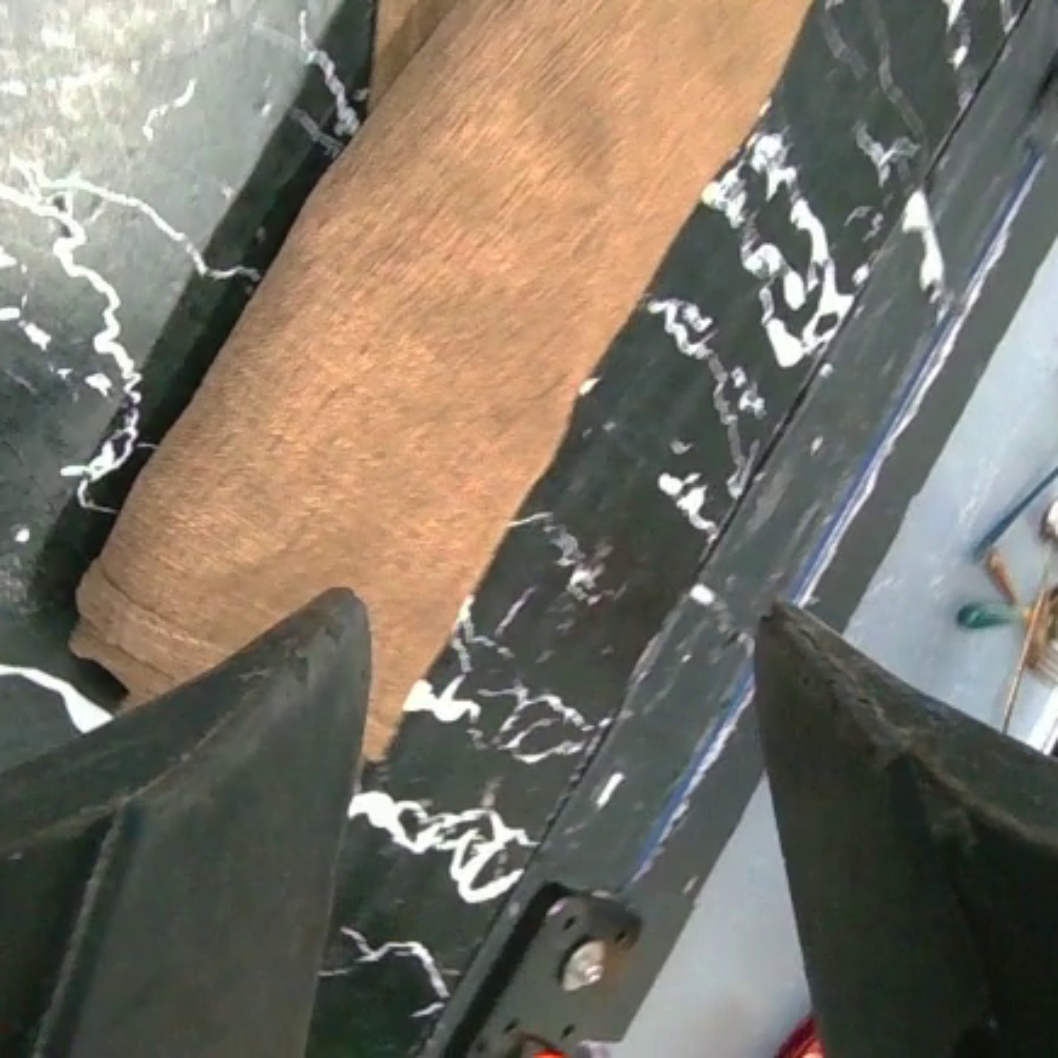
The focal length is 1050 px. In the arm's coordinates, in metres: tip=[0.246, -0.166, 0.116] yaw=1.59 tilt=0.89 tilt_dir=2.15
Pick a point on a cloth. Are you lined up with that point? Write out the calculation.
Cloth: at (595, 25)
Where the gripper would land if it went straight down: (271, 458)
Error right in the picture: about 0.069 m
Error up in the picture: about 0.073 m
Picture right, in the arm's axes = (cos(yaw), sin(yaw)) = (cos(1.59), sin(1.59)) = (-0.019, 1.000)
Picture up, in the arm's axes = (-sin(yaw), cos(yaw)) = (-1.000, -0.019)
Move = error right * picture right + error up * picture up = 0.069 * (-0.019, 1.000) + 0.073 * (-1.000, -0.019) = (-0.074, 0.068) m
New position = tip + move = (0.246, -0.166) + (-0.074, 0.068) = (0.172, -0.098) m
Length of the move = sqrt((-0.074)^2 + 0.068^2) = 0.100 m
Lined up (within 0.02 m)? 0.100 >= 0.02, so no
